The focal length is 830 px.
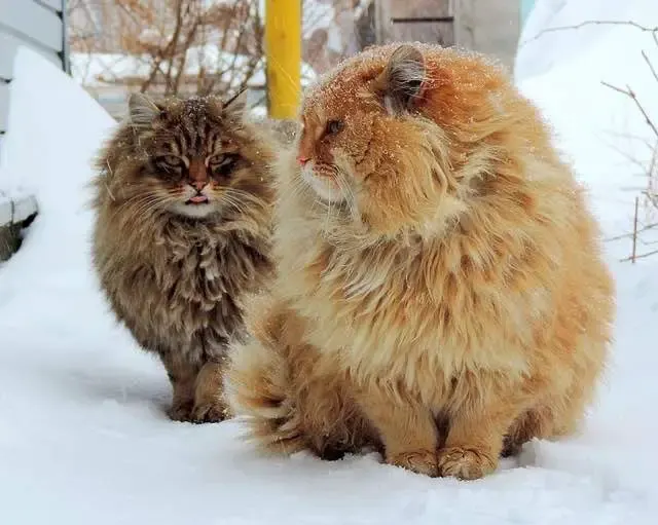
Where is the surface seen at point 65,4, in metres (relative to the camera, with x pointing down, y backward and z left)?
(-1.76, -5.63, 1.80)

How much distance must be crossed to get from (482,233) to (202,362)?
5.05 feet

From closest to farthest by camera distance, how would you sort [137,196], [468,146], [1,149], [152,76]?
[468,146]
[137,196]
[1,149]
[152,76]

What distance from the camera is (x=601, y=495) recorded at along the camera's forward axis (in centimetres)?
175

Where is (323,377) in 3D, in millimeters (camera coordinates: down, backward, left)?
(287, -2055, 14)

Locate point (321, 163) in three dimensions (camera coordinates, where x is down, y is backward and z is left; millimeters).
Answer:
(-222, -1854, 17)

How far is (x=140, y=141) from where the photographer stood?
118 inches

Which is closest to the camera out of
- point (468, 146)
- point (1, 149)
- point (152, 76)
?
point (468, 146)

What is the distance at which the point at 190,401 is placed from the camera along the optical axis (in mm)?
3041

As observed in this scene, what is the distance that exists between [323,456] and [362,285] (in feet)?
1.82

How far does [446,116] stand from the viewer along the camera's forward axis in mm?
1815

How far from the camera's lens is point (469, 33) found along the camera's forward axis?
8344mm

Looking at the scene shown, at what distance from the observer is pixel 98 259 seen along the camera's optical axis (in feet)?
10.4

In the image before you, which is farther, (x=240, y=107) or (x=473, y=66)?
(x=240, y=107)

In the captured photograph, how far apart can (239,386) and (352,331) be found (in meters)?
0.49

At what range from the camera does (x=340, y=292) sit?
1.92 metres

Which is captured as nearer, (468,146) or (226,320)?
(468,146)

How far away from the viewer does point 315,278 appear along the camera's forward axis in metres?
1.96

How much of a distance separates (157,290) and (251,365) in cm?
88

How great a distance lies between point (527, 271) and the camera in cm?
183

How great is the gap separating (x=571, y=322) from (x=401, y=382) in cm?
43

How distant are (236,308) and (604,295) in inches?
54.4

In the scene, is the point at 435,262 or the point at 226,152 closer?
the point at 435,262
